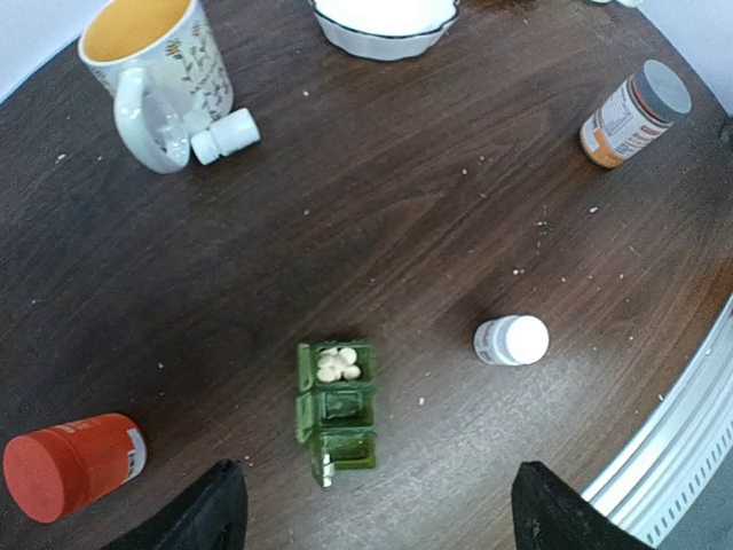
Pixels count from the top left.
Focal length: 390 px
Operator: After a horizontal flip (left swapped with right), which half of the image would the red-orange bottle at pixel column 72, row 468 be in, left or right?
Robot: Right
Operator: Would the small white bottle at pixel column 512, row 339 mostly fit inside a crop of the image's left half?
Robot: No
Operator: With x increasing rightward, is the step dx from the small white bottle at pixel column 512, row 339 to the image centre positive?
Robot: No
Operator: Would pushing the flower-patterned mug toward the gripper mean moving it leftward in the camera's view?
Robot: No
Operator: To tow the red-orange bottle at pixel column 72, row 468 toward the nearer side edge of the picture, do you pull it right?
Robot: No
